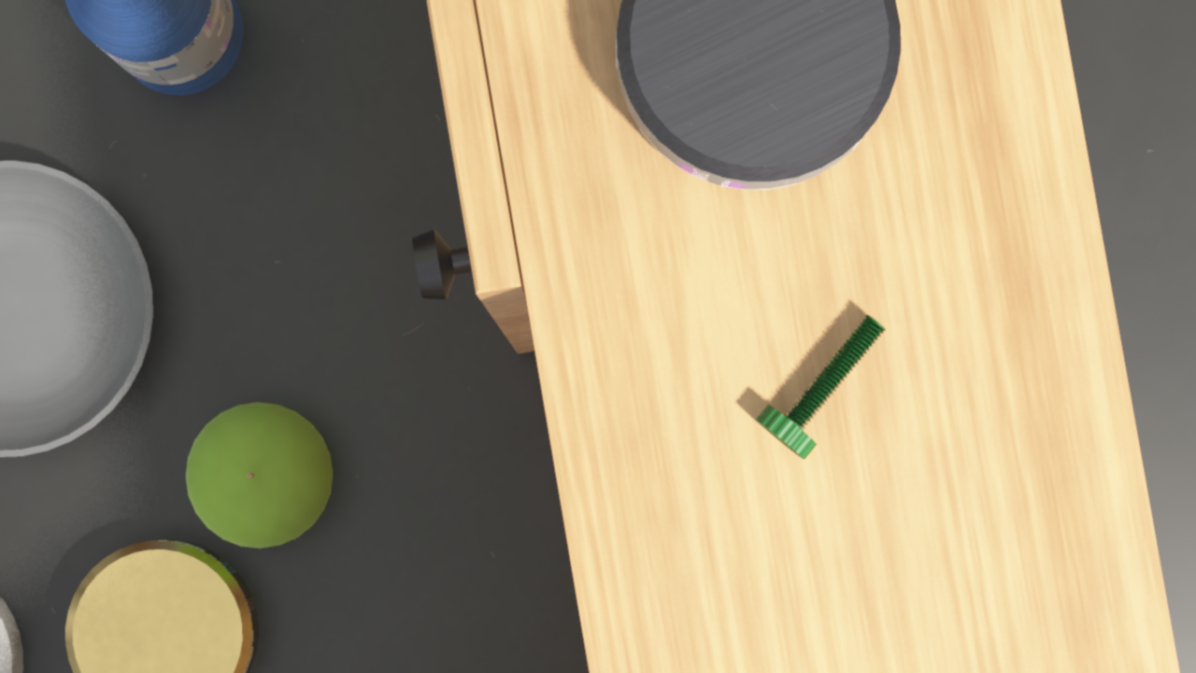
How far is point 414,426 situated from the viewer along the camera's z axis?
4.646 feet

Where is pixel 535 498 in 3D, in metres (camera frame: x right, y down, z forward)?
(-0.029, 0.075, 1.415)

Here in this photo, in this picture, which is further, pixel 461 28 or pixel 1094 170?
pixel 1094 170

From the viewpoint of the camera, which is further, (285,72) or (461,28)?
(285,72)

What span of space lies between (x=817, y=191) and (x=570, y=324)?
0.09 meters

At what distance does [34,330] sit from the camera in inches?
55.68

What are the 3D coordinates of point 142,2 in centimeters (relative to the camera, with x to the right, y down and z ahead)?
(-18.7, -13.7, 124.8)

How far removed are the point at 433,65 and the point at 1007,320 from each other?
1.785ft

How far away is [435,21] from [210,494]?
470mm

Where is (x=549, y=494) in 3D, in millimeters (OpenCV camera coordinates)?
(-22, 73, 1415)

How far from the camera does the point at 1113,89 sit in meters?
1.42

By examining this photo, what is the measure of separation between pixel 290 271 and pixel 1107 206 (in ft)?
1.26

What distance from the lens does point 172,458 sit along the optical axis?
1.42 meters

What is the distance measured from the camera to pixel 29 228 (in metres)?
1.42

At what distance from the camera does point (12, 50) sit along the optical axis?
4.672 ft

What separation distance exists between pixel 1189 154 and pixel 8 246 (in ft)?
1.81

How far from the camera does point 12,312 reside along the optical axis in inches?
55.69

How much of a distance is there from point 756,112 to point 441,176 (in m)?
0.53

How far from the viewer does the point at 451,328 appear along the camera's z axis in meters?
1.42

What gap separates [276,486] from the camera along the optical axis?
4.447 ft
